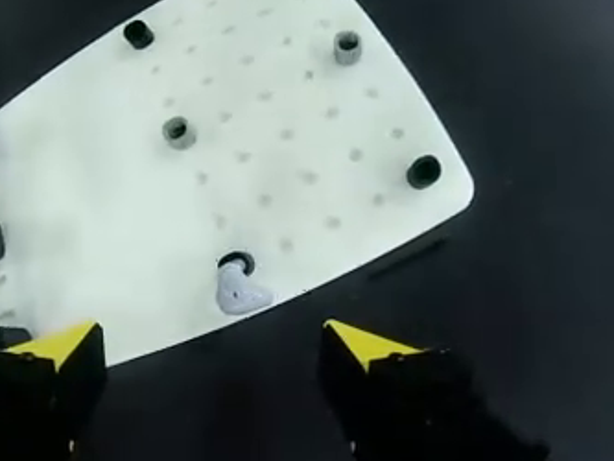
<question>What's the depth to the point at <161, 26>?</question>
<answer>164 millimeters</answer>
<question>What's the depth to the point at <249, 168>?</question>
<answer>155 millimeters</answer>
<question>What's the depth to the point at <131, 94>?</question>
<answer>161 millimeters</answer>
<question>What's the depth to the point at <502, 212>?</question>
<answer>153 millimeters</answer>
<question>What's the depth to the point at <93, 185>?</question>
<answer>158 millimeters</answer>
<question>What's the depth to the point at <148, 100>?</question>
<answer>161 millimeters</answer>
